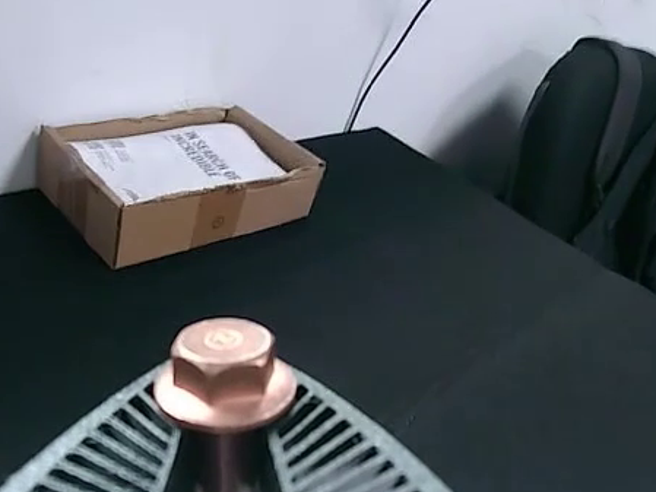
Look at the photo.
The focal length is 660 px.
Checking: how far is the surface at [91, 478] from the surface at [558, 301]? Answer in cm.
The distance is about 64 centimetres.
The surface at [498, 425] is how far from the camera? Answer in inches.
19 inches.
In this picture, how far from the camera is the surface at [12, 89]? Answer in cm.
I'd estimate 46 centimetres.
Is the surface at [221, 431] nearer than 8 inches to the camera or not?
yep
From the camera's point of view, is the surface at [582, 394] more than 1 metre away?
nope
